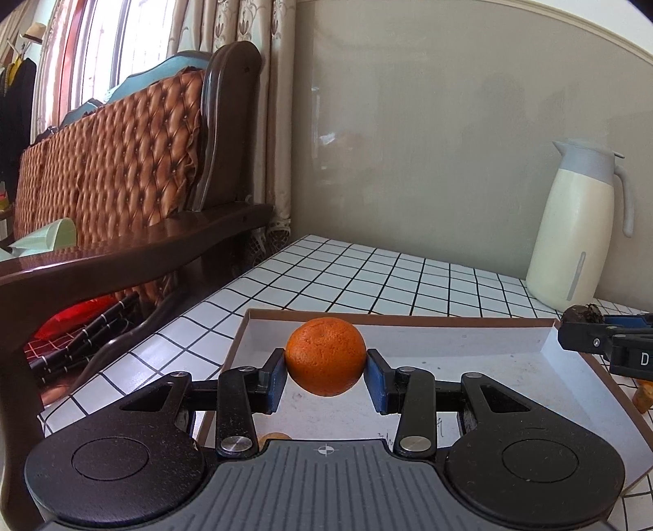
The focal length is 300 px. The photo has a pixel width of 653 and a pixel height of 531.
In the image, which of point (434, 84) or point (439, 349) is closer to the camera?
point (439, 349)

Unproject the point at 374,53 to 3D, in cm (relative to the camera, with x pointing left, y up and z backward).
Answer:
(-9.4, 43.8, -46.2)

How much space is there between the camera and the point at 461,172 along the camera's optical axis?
0.493 metres

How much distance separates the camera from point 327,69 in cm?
50.7

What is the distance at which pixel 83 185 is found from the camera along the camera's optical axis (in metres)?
0.608

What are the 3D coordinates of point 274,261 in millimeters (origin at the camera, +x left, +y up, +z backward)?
(82, 32, -484)

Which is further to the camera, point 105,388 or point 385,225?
point 385,225

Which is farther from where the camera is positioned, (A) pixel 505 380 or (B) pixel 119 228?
(B) pixel 119 228

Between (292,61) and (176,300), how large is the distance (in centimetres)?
51.3

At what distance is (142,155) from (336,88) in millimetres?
408

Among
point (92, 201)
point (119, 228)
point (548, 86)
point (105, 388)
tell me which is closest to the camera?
point (105, 388)

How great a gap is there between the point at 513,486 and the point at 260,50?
693mm

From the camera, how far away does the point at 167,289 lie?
1.606ft

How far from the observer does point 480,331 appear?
27.1cm

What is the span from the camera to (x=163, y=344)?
0.892ft

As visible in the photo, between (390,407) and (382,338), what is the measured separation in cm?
17.5

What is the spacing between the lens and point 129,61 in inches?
32.01

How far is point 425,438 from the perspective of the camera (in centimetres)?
6.3

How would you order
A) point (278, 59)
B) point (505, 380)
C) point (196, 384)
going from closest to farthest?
1. point (196, 384)
2. point (505, 380)
3. point (278, 59)

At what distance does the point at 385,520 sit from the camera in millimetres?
39

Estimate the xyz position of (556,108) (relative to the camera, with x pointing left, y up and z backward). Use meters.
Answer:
(-0.421, 0.314, -0.367)

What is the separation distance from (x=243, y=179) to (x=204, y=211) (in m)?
0.154

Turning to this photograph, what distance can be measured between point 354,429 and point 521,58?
2.082ft
